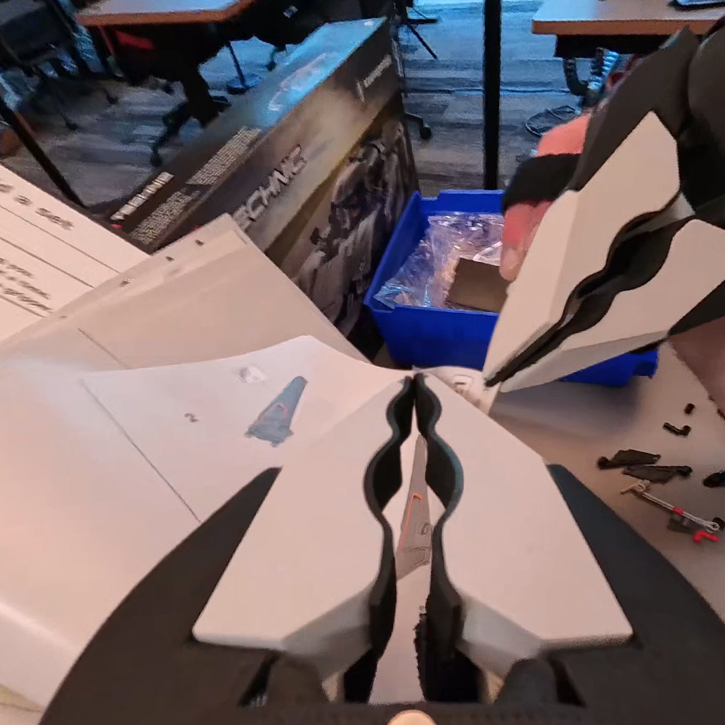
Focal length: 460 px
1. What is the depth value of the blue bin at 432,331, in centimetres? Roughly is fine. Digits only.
49
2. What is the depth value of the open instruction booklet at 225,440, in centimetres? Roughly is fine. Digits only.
23
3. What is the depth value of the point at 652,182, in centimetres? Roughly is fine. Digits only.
15
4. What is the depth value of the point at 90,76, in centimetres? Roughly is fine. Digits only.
392
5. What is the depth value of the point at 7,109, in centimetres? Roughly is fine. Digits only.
109
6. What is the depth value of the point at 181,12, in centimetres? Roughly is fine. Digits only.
194
